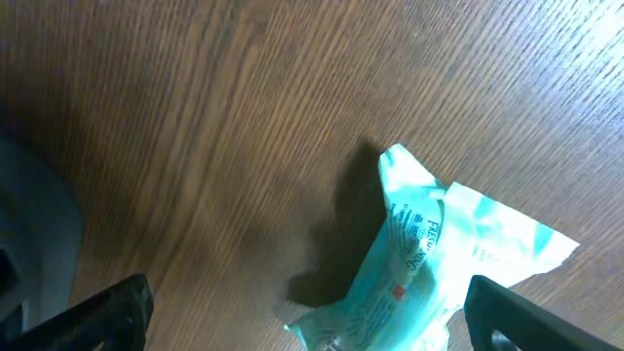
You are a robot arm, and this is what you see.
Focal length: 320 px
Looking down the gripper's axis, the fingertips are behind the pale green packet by 2.9 centimetres.
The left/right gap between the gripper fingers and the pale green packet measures 5.6 centimetres right.
